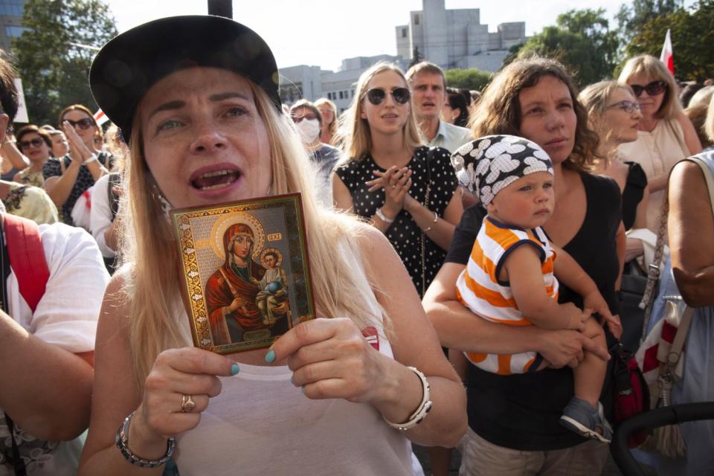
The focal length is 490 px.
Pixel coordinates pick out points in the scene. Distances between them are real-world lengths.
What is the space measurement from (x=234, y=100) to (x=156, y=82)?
0.23 m

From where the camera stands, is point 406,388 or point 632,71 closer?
point 406,388

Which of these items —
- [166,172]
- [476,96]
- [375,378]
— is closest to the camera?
[375,378]

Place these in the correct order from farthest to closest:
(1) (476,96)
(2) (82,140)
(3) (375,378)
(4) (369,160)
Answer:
(1) (476,96) > (2) (82,140) > (4) (369,160) > (3) (375,378)

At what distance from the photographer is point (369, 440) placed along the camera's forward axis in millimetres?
1449

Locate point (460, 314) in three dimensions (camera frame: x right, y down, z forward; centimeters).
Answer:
(46, 34, 215)

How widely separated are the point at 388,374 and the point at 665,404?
69.4 inches

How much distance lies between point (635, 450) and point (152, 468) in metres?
2.32

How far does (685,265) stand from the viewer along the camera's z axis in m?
2.21

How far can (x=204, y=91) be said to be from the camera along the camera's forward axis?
1448 millimetres

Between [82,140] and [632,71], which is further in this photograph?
[82,140]

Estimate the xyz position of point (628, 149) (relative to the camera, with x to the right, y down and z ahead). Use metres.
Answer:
(2.47, -0.80, 4.41)

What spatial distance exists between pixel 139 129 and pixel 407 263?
2189 mm

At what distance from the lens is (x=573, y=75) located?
2.66 m

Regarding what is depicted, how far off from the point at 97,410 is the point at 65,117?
6.18 m

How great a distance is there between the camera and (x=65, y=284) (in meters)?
1.58

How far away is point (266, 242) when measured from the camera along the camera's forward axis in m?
1.18

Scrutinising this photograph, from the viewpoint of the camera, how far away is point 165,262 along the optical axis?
158cm

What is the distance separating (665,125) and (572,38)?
69.8 metres

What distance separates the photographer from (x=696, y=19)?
29469 millimetres

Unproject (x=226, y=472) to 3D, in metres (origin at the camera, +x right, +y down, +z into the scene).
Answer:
(-0.37, 0.67, 1.39)

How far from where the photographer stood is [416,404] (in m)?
1.36

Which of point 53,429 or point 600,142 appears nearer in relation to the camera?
point 53,429
